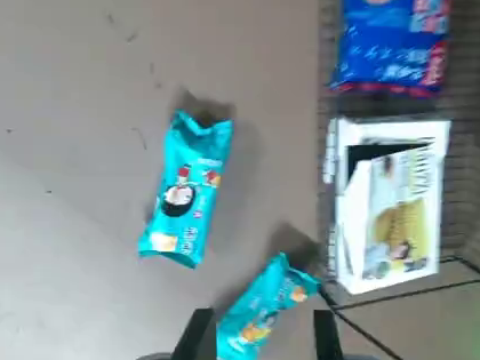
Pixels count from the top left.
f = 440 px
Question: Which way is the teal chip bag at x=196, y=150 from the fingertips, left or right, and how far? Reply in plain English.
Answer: Maybe 7 centimeters left.

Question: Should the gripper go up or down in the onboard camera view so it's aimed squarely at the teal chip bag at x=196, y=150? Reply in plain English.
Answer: The answer is up.

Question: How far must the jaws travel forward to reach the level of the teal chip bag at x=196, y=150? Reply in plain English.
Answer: The teal chip bag at x=196, y=150: 21 centimeters.

